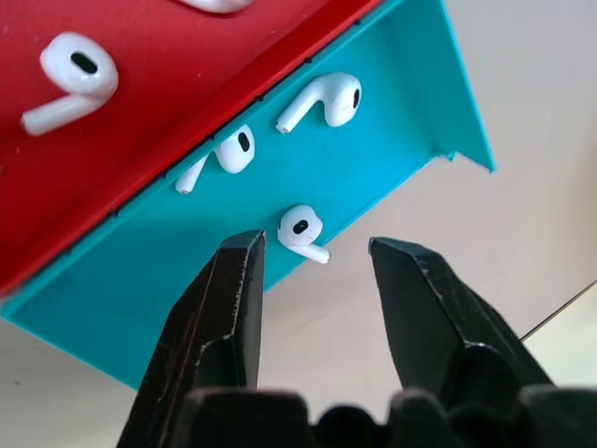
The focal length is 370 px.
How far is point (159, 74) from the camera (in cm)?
10.7
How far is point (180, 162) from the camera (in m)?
0.095
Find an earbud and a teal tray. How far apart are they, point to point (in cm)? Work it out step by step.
Earbud: pixel (76, 63), depth ≈ 9.4 cm
Teal tray: pixel (100, 303), depth ≈ 12.2 cm
Offset across the image ≈ 6.9 cm
Depth offset = 12.2 − 9.4 = 2.8 cm
Straight-line distance = √(offset across the image² + depth offset²) = √(6.9² + 2.8²) = 7.4 cm
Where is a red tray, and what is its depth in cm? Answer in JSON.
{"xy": [193, 67], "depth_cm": 11.0}
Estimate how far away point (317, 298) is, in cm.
16.3
